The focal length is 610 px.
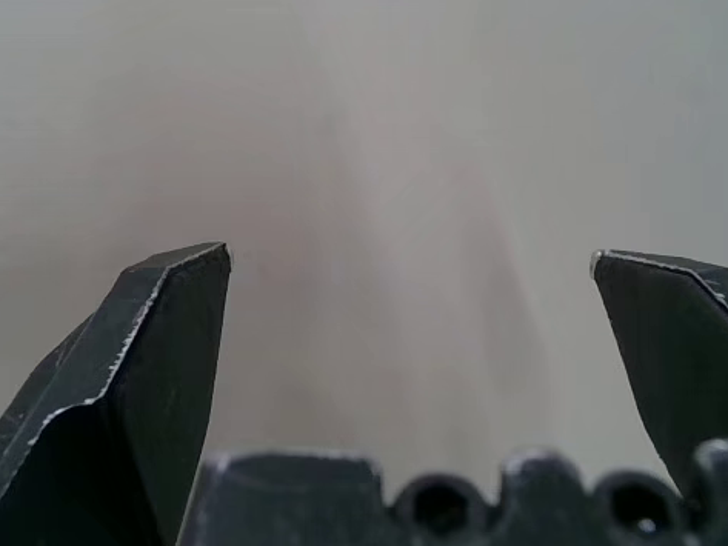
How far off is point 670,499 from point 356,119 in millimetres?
126

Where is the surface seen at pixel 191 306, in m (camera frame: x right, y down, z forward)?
(-0.023, 0.004, 0.082)

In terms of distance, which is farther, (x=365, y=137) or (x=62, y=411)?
(x=365, y=137)

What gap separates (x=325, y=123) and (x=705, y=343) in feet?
0.36

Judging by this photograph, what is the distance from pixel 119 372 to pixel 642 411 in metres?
0.07

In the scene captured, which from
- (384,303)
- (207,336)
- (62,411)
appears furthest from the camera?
(384,303)

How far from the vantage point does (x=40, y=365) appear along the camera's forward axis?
65 millimetres

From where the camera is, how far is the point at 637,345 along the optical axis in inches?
3.52

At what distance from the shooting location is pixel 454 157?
0.17m

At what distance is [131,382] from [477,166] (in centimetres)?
12.8

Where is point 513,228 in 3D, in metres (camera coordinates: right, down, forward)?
(0.041, -0.012, 0.165)

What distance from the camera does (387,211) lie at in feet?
0.50

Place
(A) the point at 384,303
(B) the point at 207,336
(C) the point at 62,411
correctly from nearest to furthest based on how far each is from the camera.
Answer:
(C) the point at 62,411 → (B) the point at 207,336 → (A) the point at 384,303

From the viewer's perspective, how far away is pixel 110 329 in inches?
2.64

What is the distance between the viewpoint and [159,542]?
7.0 centimetres

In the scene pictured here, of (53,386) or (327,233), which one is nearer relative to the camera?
(53,386)

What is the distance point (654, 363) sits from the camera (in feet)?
0.28

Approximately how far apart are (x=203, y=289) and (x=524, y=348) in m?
0.09

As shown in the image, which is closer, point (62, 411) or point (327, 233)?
point (62, 411)

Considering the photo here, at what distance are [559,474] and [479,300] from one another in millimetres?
90

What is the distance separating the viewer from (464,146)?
0.17 metres

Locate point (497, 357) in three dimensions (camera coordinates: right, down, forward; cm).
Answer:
(3.1, 1.9, 14.2)

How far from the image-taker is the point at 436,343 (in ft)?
0.45
